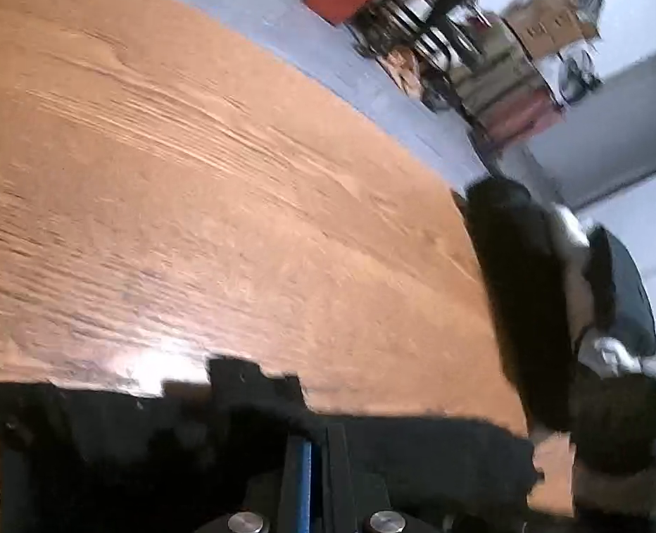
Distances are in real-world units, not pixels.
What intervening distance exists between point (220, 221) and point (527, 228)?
1.529ft

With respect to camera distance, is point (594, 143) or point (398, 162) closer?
point (398, 162)

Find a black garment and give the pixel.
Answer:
(123, 477)

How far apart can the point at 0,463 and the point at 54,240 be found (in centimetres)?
12.3

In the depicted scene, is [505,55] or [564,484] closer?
[564,484]

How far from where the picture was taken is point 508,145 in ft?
8.98

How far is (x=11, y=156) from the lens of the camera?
20.4cm

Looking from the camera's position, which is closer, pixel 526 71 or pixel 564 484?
pixel 564 484

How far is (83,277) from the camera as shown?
0.694 feet

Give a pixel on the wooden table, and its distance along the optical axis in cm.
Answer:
(39,160), 21.7 cm

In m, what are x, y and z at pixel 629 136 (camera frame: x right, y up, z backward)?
(2.446, 1.146, -2.822)

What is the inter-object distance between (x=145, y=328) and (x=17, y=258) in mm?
84

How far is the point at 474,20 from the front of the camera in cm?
211.3

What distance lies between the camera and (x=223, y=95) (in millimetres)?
365

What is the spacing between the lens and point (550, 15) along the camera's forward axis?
2.07m

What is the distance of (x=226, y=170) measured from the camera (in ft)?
1.07

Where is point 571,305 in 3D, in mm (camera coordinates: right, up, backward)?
(336, -45, -531)

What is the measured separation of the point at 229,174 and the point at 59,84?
5.92 inches

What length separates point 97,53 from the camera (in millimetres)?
283
